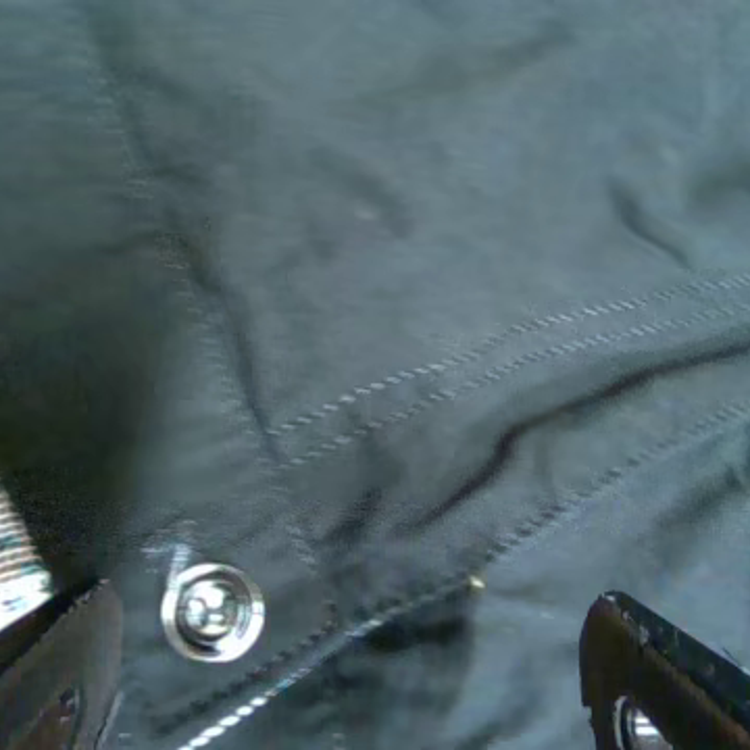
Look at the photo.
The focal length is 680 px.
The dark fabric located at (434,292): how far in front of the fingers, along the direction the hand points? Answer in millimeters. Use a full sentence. Along the gripper's pointing direction, the dark fabric located at (434,292) lies ahead of the fingertips by 63 mm.
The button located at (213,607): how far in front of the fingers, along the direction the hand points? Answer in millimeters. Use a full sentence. Along the gripper's pointing direction, the button located at (213,607) lies ahead of the fingertips by 25 mm.
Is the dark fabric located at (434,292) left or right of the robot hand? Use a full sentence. To reach the dark fabric located at (434,292), the hand has to go right.
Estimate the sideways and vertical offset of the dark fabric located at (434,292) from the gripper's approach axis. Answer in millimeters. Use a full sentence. The sideways and vertical offset from the gripper's axis to the dark fabric located at (434,292) is 17 mm to the right and 26 mm up.
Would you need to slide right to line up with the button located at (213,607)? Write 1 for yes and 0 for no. 0
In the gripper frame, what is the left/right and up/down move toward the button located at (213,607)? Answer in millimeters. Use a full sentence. The sideways and vertical offset from the gripper's axis to the button located at (213,607) is 26 mm to the left and 24 mm down.
